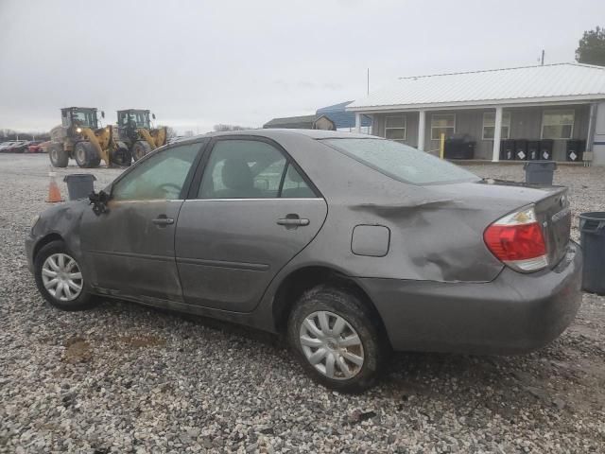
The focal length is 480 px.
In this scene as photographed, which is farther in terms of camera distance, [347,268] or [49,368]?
[49,368]

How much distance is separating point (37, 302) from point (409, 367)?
3399 mm

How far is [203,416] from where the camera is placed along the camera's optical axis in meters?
2.68

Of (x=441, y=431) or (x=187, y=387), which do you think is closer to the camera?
(x=441, y=431)

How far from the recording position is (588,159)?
1789cm

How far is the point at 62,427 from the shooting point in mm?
2590

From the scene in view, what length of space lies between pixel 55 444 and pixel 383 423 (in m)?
1.71

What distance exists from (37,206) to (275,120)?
32474 mm

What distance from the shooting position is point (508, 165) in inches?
731

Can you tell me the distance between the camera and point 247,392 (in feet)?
9.57

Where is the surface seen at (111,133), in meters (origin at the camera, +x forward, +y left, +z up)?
(23.09, 9.22, 4.48)

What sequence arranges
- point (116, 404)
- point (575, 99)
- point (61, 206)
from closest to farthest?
point (116, 404)
point (61, 206)
point (575, 99)

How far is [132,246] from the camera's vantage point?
3.57m

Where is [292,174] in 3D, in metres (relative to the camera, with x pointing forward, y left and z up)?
(2.97, 0.06, 0.32)

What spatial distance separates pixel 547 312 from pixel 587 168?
1754cm

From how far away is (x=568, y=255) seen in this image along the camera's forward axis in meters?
2.80

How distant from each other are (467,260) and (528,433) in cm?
96

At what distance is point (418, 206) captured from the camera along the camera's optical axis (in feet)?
8.23

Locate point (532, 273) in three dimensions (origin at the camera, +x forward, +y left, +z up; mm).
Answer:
(2377, -1141, -232)

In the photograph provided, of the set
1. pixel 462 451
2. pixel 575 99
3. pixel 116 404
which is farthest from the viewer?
pixel 575 99

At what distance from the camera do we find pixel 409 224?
2.51 meters

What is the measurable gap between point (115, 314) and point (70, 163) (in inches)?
1132
